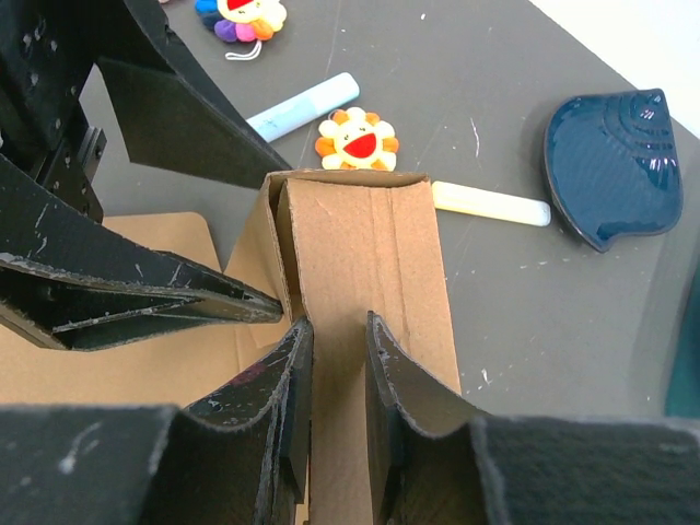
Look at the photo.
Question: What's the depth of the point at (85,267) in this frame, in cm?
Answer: 10.9cm

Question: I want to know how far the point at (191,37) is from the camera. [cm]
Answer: 34.9cm

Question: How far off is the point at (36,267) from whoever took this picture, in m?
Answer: 0.097m

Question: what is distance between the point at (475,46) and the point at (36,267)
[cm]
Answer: 45.2cm

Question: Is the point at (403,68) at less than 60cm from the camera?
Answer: yes

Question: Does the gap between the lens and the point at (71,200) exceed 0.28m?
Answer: no

